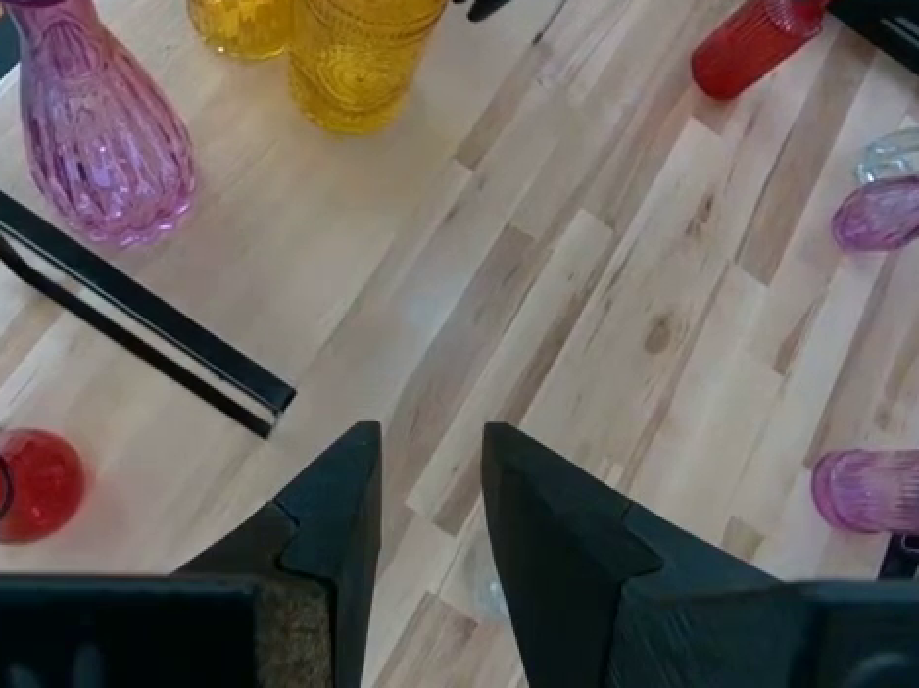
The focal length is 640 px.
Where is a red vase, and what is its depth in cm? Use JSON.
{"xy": [0, 485], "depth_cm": 31.2}
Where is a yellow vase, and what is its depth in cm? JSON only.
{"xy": [363, 28], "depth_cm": 26.7}
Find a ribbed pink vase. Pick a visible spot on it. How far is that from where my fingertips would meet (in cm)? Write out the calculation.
Where the fingertips would meet: pixel (441, 452), depth ≈ 11.0 cm
Ribbed pink vase: pixel (106, 132), depth ≈ 23.8 cm
Ahead = object depth - fingertip depth = 23.8 - 11.0 = 12.8 cm
Right of the fingertips ≈ -11.4 cm
Down from the fingertips ≈ -9.8 cm
Straight-line distance = √(ahead² + right² + down²) = √(12.8² + (-11.4)² + (-9.8)²) = 19.7 cm
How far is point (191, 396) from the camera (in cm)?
43.2
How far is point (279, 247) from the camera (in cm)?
31.4
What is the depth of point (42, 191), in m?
0.266
